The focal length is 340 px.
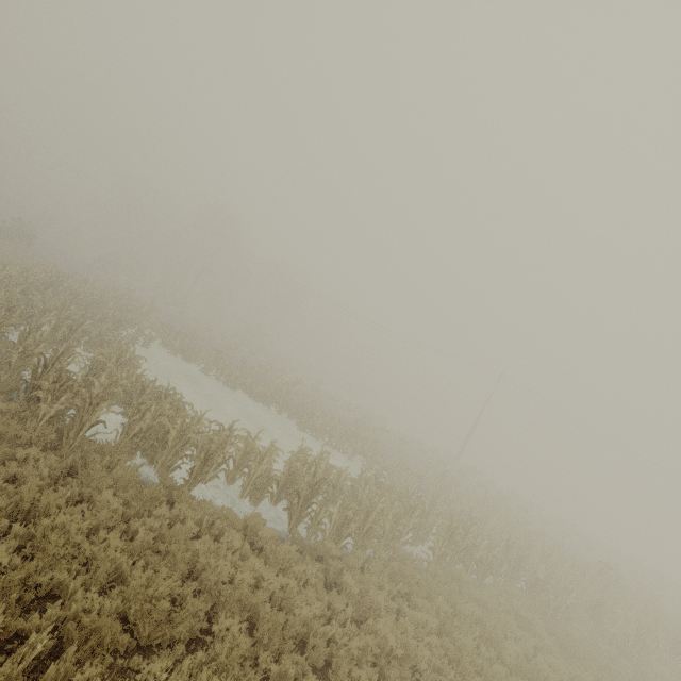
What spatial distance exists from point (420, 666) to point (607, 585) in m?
16.3

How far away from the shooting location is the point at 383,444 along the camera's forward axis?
28.6 meters

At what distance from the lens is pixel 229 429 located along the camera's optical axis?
11.3 metres

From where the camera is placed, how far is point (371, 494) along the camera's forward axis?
493 inches

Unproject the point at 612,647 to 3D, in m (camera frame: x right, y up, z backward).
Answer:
(9.66, -10.91, -12.10)

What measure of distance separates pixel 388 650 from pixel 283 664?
245 centimetres

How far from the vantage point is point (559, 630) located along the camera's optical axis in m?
12.2

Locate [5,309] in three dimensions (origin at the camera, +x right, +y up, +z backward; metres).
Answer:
(-10.40, 0.98, -10.59)

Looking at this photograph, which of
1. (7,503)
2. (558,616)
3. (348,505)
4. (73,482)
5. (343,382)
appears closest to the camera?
(7,503)

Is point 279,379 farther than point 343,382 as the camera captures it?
No

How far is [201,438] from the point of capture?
10719 mm

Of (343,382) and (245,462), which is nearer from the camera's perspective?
(245,462)

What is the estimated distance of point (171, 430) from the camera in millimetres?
9258

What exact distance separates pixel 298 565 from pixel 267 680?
2317mm

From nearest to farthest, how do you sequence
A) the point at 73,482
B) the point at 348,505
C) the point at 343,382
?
the point at 73,482 < the point at 348,505 < the point at 343,382

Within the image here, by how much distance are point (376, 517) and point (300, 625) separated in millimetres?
4680

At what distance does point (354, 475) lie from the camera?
793 inches

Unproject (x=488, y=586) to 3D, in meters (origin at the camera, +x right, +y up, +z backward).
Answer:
(5.34, -8.86, -12.25)

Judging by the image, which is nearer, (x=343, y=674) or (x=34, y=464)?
(x=343, y=674)

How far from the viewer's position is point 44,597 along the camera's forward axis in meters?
4.84

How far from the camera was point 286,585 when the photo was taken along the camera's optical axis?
23.5 feet

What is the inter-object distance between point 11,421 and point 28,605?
12.8 feet

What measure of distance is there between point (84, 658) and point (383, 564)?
812 centimetres
